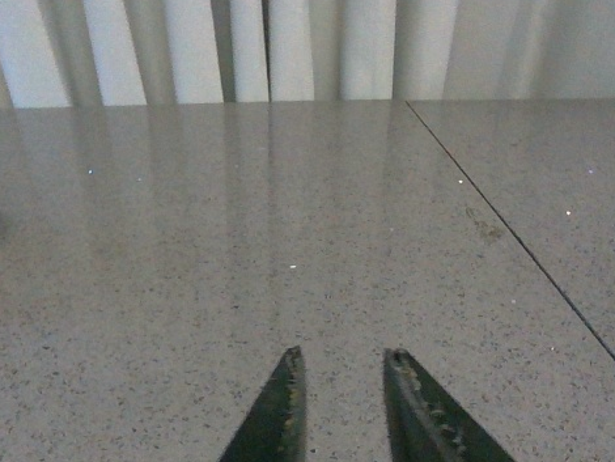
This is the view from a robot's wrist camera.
If you measured straight from the point at (81, 147) to the point at (384, 329) with a ruler, what would you get? A rough figure will do. Answer: around 0.42 m
If you measured straight from the point at (88, 446) to the point at (432, 178) with a ruler, what would you get? A rough figure will do. Answer: around 0.37 m
If you measured straight from the point at (559, 418) to the point at (62, 244) with a ruler, what would you get? A rough figure will do. Answer: around 0.34 m
Measure how much further back the point at (81, 147) is relative to the point at (384, 329). A rough figure will do. Answer: around 0.27 m
Tell me the distance between the camera and the point at (319, 278). A rough figure will do. Answer: around 0.35 m
